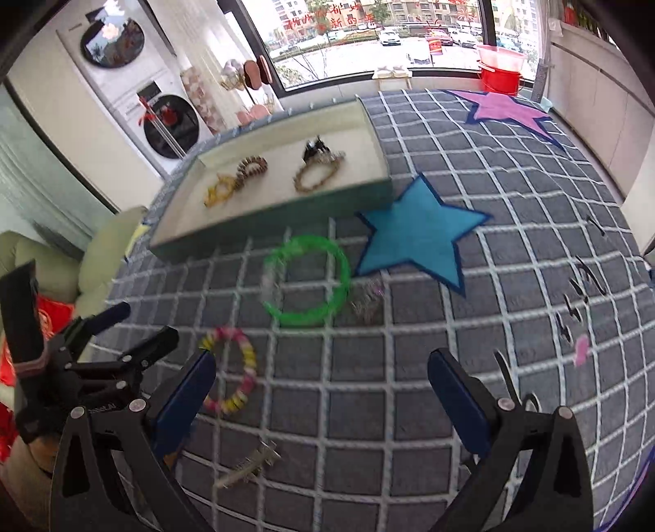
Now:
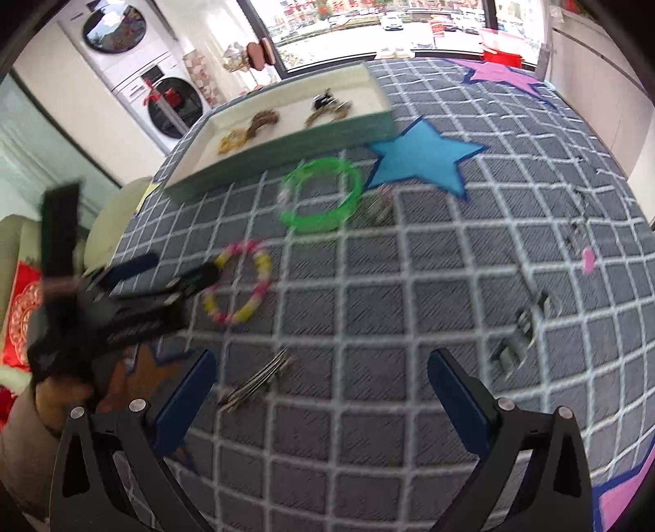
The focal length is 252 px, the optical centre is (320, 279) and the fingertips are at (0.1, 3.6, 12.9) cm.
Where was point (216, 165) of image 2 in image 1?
[199, 231]
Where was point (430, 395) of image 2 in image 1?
[400, 492]
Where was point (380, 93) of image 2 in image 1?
[376, 143]
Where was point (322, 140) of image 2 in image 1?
[310, 209]
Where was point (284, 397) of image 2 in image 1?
[272, 481]
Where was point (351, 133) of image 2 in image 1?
[342, 203]
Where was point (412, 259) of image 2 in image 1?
[397, 366]
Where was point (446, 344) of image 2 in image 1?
[422, 449]
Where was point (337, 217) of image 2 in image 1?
[323, 314]
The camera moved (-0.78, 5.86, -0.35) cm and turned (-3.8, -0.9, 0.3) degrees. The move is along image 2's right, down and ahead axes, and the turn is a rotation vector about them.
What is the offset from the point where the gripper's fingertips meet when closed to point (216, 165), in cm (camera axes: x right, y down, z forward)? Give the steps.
Same point in image 1: (199, 231)
Lens distortion: too large to triangulate
Depth by eye ≈ 23.6 cm
Right of the camera ≈ -11.3 cm
Down from the camera ≈ -12.3 cm
Offset = (right, down, depth) − fingertips = (-11.3, -12.3, 23.6) − (0.1, 3.6, 12.9) = (-11.4, -15.9, 10.7) cm
Is that point where the fingertips would close? no
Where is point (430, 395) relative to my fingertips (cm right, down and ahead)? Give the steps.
Same point in image 1: (400, 492)
Lens distortion: too large to triangulate
Depth by eye ≈ 11.8 cm
Right of the camera ≈ 6.0 cm
Down from the camera ≈ 6.4 cm
Offset = (right, down, depth) − fingertips = (6.0, 6.4, 11.8) − (0.1, 3.6, 12.9) = (5.9, 2.8, -1.1) cm
Is that point where the fingertips would close? no
